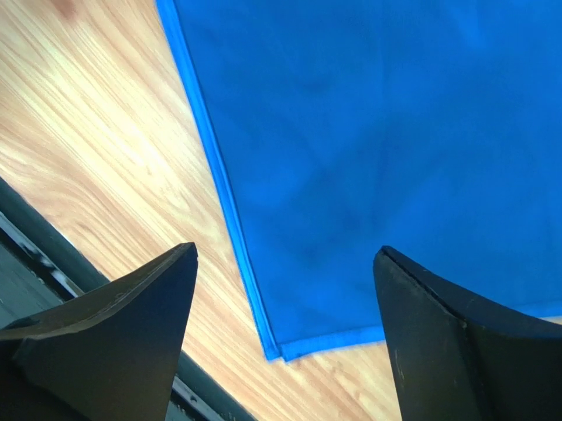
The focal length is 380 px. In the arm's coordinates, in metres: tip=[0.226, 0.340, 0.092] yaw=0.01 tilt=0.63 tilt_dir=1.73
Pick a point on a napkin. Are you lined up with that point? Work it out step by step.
Napkin: pixel (442, 131)
Spot straight below the gripper: (299, 205)
Offset right in the image: about 0.078 m
Offset up in the image: about 0.042 m
Image right, in the arm's axes = (cos(yaw), sin(yaw)) = (cos(0.01), sin(0.01)) = (1.000, 0.010)
Image up, in the arm's axes = (-sin(yaw), cos(yaw)) = (-0.010, 1.000)
Move = offset right * image right + offset up * image up = 0.078 * (1.000, 0.010) + 0.042 * (-0.010, 1.000) = (0.078, 0.043) m
Target = tip + move = (0.226, 0.340) + (0.078, 0.043) = (0.304, 0.383) m
Distance to move = sqrt(0.078^2 + 0.043^2) = 0.089 m
Lined up (within 0.02 m)? 0.089 >= 0.02, so no
